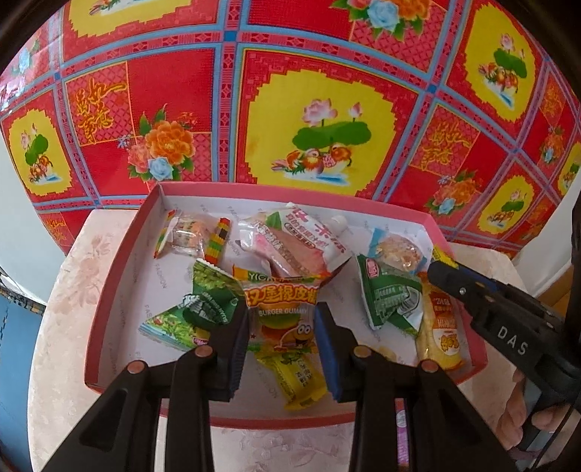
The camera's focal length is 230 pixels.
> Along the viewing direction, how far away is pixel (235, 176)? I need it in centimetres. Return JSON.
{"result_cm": 18.1}
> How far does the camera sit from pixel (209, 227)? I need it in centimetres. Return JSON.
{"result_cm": 16.8}
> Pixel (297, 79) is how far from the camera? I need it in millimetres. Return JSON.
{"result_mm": 125}
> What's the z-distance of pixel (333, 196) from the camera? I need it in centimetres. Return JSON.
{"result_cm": 20.2}
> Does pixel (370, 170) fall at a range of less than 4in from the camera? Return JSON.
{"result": false}
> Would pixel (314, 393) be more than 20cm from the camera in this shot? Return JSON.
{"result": false}
